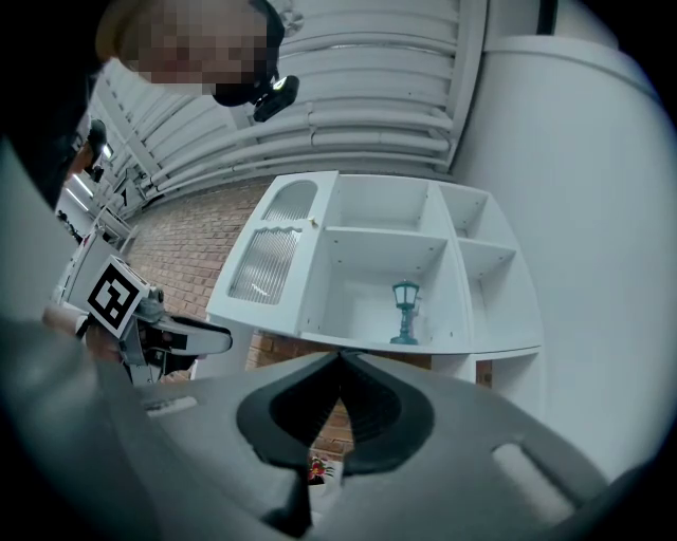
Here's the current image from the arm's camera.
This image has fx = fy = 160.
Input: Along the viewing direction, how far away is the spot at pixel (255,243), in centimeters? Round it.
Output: 49
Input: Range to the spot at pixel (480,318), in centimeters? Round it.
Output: 52
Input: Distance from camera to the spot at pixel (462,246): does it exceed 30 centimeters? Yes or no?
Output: Yes
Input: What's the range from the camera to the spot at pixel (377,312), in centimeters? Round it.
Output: 59
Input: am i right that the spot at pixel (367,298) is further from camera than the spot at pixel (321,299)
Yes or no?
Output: Yes
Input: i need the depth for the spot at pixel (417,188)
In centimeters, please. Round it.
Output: 63
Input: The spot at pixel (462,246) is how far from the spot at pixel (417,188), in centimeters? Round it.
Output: 34
